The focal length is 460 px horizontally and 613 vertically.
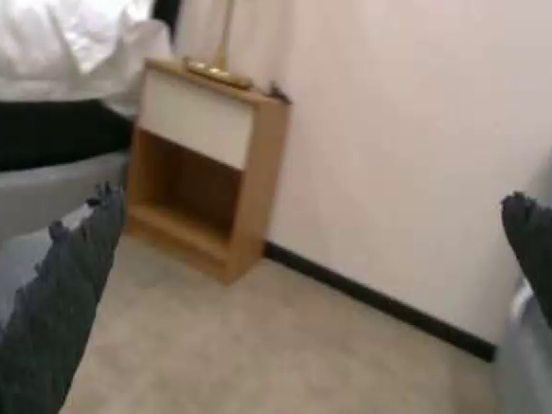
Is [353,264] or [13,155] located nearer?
[13,155]

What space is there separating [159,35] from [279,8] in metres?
0.432

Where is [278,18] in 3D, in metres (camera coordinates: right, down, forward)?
(0.011, -0.502, 1.635)

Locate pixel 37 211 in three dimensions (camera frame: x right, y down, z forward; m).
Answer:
(-0.591, 0.009, 1.143)

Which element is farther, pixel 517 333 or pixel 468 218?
pixel 468 218

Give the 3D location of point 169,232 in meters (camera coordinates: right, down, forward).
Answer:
(-0.337, 0.061, 1.458)

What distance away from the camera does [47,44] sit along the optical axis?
1.079 metres

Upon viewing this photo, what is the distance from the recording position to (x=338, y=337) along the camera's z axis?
1.334 metres

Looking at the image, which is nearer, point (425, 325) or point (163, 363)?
point (163, 363)

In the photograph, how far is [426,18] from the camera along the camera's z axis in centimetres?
146.9

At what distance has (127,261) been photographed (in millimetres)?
1356

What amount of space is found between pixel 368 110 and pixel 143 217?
0.791 metres

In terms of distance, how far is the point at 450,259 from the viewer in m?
1.498

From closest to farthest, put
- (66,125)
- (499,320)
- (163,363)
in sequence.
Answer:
(163,363) → (66,125) → (499,320)

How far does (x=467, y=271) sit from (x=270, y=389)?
787 millimetres

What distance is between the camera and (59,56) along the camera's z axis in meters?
1.112

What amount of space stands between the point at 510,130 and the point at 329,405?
0.869m

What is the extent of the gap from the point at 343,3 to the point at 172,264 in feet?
2.815

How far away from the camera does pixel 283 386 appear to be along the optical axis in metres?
1.064

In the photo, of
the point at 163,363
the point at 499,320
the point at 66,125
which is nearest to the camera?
the point at 163,363

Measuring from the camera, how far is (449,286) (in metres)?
1.505

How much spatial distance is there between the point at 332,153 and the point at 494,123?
516 millimetres

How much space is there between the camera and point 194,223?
5.139ft
